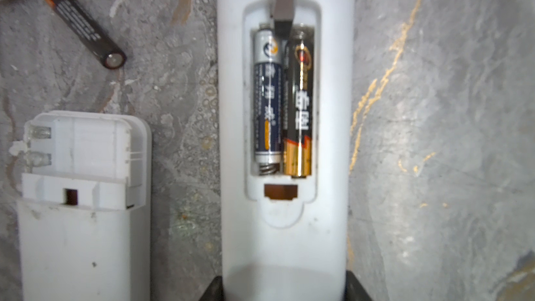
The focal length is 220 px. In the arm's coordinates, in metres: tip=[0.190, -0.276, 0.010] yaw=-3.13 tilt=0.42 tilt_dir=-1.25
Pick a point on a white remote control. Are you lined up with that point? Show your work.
White remote control: at (285, 230)
Going straight down, the gripper lands at: (279, 288)
Error right in the picture: about 0.004 m
Error up in the picture: about 0.029 m
Picture right, in the arm's axes = (cos(yaw), sin(yaw)) = (cos(-3.13), sin(-3.13)) = (-1.000, -0.012)
Picture up, in the arm's axes = (-sin(yaw), cos(yaw)) = (0.012, -1.000)
Move = error right * picture right + error up * picture up = 0.004 * (-1.000, -0.012) + 0.029 * (0.012, -1.000) = (-0.004, -0.029) m
Target = tip + move = (0.190, -0.276) + (-0.004, -0.029) = (0.186, -0.305) m
Distance to move = sqrt((-0.004)^2 + (-0.029)^2) = 0.029 m
Lined up (within 0.02 m)? 0.029 >= 0.02, so no
